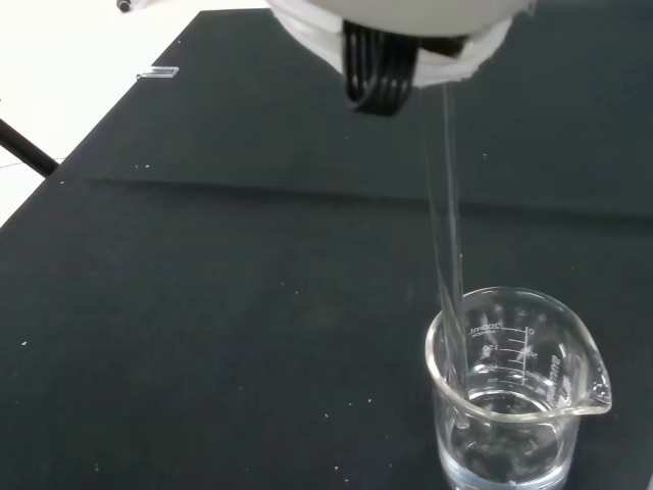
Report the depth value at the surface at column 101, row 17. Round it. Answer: 269 cm
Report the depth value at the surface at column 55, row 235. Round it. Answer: 52 cm
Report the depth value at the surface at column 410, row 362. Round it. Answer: 38 cm
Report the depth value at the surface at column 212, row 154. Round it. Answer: 57 cm
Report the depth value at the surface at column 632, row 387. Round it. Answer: 35 cm
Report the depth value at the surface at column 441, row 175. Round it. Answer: 50 cm
